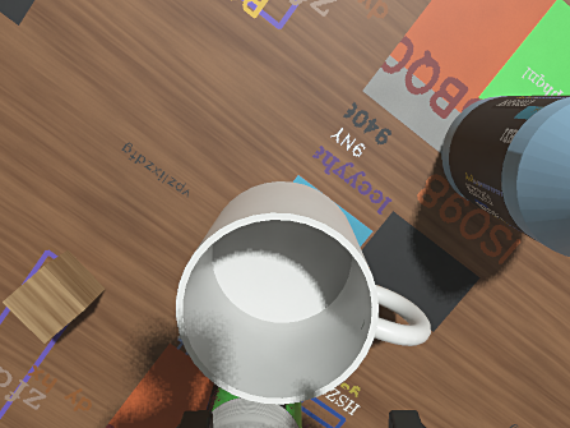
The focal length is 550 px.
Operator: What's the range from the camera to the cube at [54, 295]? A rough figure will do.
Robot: About 31 cm.
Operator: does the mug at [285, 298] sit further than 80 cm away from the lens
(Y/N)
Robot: N.
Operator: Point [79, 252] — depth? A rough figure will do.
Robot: About 33 cm.
